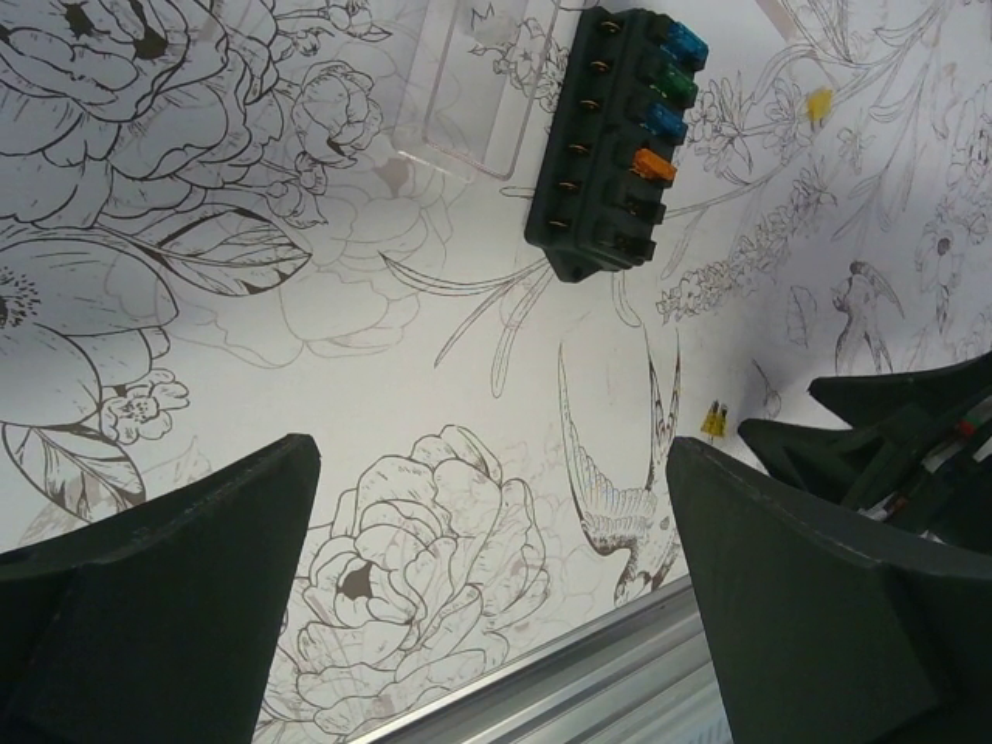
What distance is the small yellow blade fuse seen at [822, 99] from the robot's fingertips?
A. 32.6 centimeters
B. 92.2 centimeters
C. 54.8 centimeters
A
